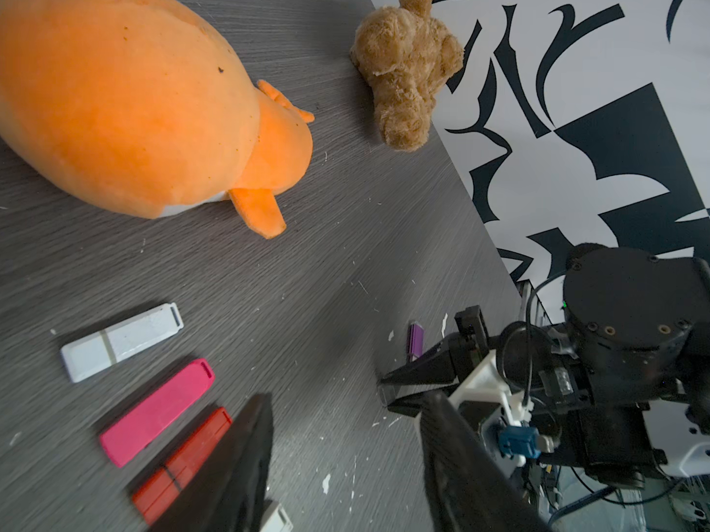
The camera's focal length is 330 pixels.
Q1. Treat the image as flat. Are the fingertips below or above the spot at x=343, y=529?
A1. above

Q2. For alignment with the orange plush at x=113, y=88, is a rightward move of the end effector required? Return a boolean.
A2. false

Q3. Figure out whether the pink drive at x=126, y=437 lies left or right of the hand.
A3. left

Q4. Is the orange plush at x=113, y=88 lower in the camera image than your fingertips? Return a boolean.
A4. false

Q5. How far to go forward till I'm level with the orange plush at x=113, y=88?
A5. 7.8 cm

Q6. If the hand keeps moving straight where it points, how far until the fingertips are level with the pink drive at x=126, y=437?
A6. 3.9 cm

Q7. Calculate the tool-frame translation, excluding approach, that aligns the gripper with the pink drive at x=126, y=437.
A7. left 10.7 cm / down 7.2 cm

